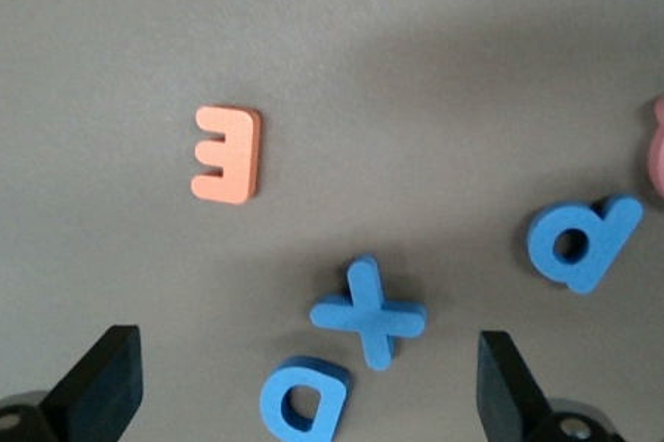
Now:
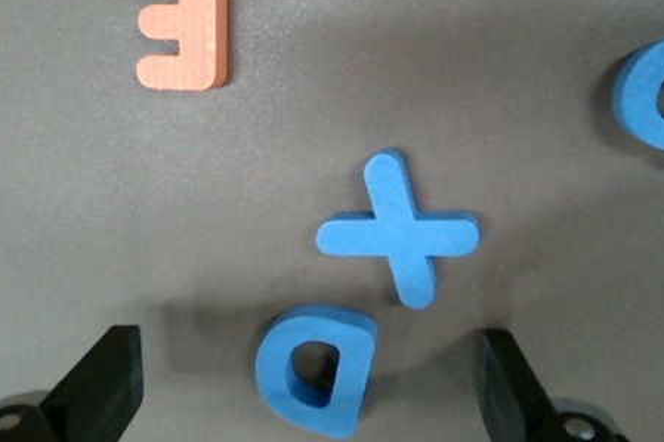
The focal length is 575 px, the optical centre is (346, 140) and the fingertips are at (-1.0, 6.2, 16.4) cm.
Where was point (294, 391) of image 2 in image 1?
[286, 418]
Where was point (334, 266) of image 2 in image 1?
[321, 336]
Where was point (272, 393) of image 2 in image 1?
[270, 419]
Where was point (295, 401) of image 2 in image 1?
[286, 425]
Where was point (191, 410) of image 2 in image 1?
[208, 425]
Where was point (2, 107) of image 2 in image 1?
[86, 200]
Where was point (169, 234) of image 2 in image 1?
[201, 302]
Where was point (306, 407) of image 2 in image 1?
[294, 430]
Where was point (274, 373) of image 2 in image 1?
[273, 404]
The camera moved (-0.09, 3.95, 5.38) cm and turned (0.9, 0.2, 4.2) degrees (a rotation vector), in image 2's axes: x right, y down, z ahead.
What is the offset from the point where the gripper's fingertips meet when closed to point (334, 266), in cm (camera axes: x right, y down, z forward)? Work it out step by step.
In image 1: (321, 336)
Lens distortion: small
Without the rotation = (321, 336) rotated by (-0.9, -0.2, -4.2) degrees = (334, 348)
Parallax in y = 348 - 266 = 82 px
Pixels from centre = 348 - 140 = 208 px
Depth = (focal length * move down - pixels from centre * move ahead) / parallax = (575 * 3.95 - 208 * 5.38) / 82 = (2271.25 - 1119.04) / 82 = 1152.21 / 82 = 14.1 cm
Right of the camera = (x - centre x) * depth / focal length = (334 - 346) * 14.1 / 575 = -0.3 cm
Down from the camera = (y - centre y) * depth / focal length = (266 - 140) * 14.1 / 575 = 3.1 cm
Offset = (right, down, depth) - fingertips = (-0.3, 3.1, 14.1) - (-1.0, 6.2, 16.4) = (0.7, -3.1, -2.3) cm
Between the fingers? no
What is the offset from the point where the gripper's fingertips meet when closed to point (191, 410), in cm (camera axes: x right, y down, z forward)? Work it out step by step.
In image 1: (208, 425)
Lens distortion: small
Without the rotation = (208, 425) rotated by (-0.9, -0.2, -4.2) degrees = (227, 446)
Parallax in x = 227 - 191 = 36 px
Pixels from centre = 227 - 346 = -119 px
Depth = (focal length * move right - pixels from centre * move ahead) / parallax = (575 * (-0.09) - (-119) * 5.38) / 36 = (-51.75 - (-640.22)) / 36 = 588.47 / 36 = 16.3 cm
Right of the camera = (x - centre x) * depth / focal length = (191 - 346) * 16.3 / 575 = -4.4 cm
Down from the camera = (y - centre y) * depth / focal length = (410 - 140) * 16.3 / 575 = 7.7 cm
Offset = (right, down, depth) - fingertips = (-4.4, 7.7, 16.3) - (-1.0, 6.2, 16.4) = (-3.4, 1.5, -0.1) cm
Between the fingers? maybe
